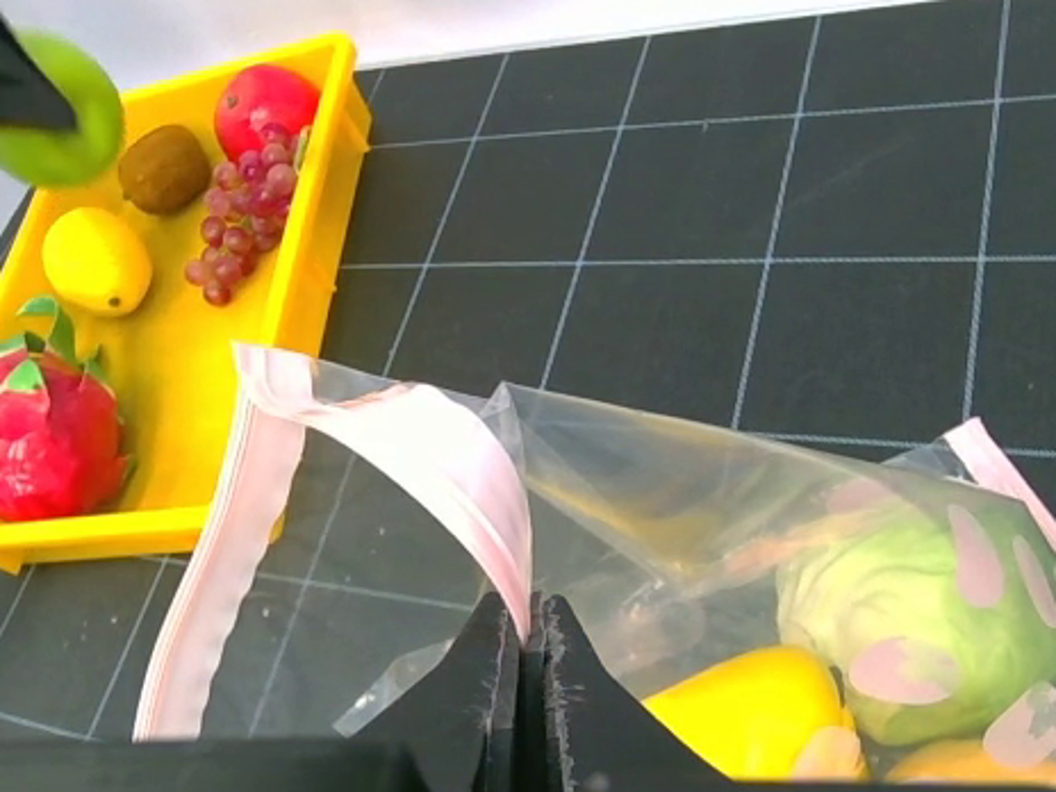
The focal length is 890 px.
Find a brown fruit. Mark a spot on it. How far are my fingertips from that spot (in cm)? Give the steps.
Where the fingertips would meet: pixel (523, 623), depth: about 14.9 cm
Brown fruit: pixel (165, 169), depth: about 63.9 cm
Forward = object depth - fingertip depth = 63.9 - 14.9 = 49.0 cm
Right of the fingertips: about -26.9 cm
Down from the fingertips: about -26.8 cm
Total distance = sqrt(forward^2 + right^2 + down^2) = sqrt(49.0^2 + (-26.9)^2 + (-26.8)^2) = 62.0 cm
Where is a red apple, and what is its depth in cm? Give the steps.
Position in the image: (267, 96)
Edges: (214, 126), (308, 84)
Apparent span = sqrt((308 - 214)^2 + (126 - 84)^2) = 103 px
True span: about 6.8 cm
Distance = focal length * true span / apparent span = 890 * 6.8 / 103 = 58.8 cm
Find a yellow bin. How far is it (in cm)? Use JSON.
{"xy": [165, 356], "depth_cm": 60.0}
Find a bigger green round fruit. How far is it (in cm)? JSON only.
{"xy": [44, 158], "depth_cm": 46.1}
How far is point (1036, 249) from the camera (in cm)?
43.0
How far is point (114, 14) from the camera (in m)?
0.728
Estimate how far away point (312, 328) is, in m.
0.541
